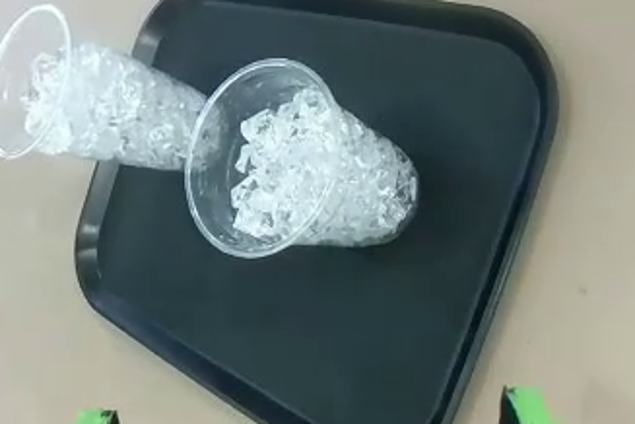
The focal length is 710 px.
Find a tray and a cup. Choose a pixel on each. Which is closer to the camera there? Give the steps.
Tray: pixel (344, 351), depth ≈ 41.0 cm
Cup: pixel (284, 172), depth ≈ 31.4 cm
Depths: 31.4 < 41.0
Closer: cup
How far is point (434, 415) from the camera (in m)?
0.36
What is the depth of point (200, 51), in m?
0.55
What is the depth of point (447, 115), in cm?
38.2
